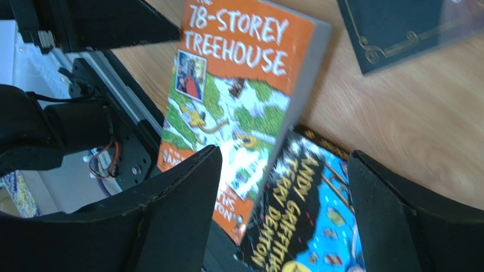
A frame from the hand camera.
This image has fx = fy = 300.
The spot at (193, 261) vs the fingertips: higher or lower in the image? The spot at (193, 261) is lower in the image.
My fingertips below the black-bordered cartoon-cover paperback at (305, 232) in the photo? No.
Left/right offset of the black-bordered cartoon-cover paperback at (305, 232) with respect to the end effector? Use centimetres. Something like 1.7 cm right.
